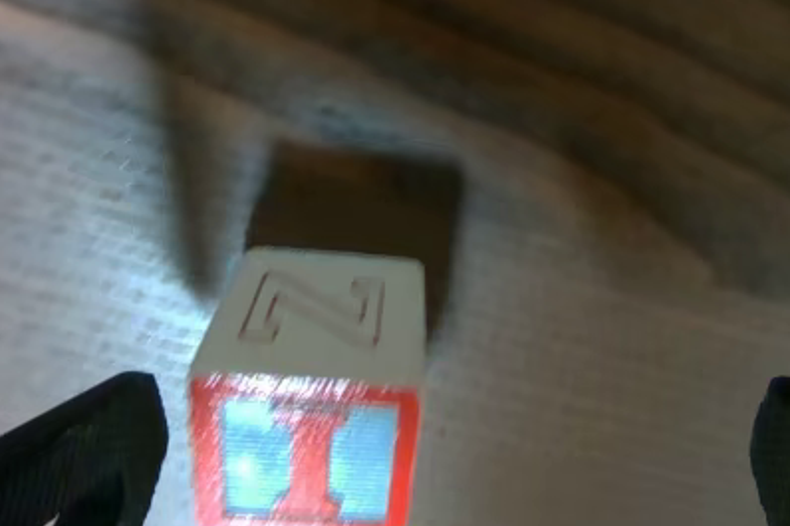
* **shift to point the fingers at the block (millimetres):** left 17; up 16
